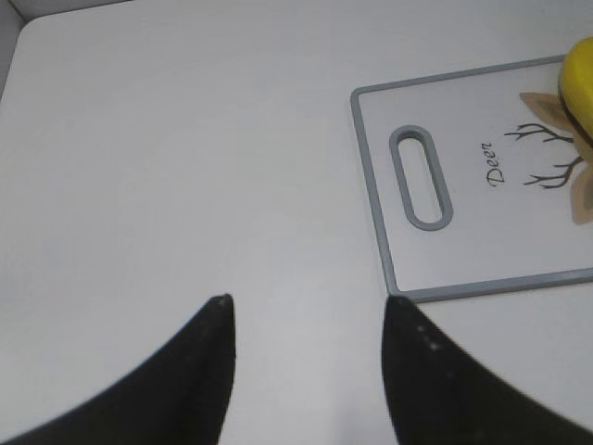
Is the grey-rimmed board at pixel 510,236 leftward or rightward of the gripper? right
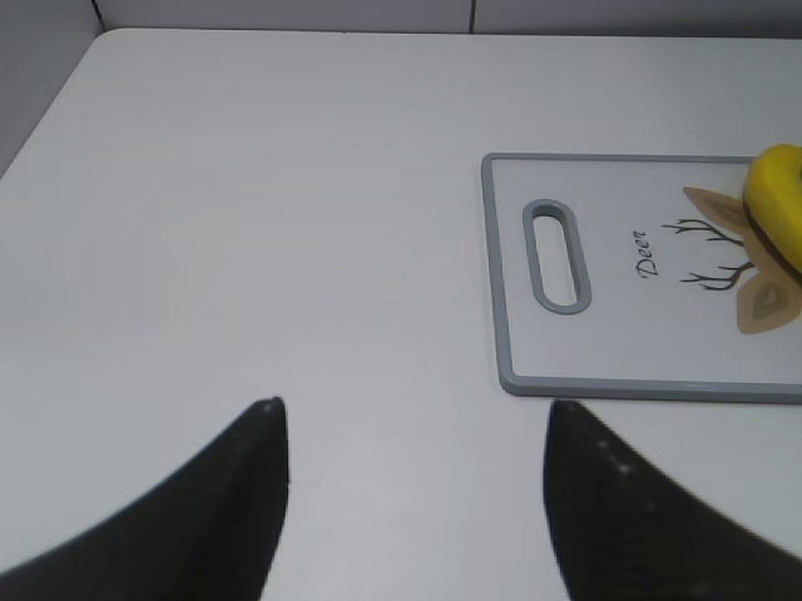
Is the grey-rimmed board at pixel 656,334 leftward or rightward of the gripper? right
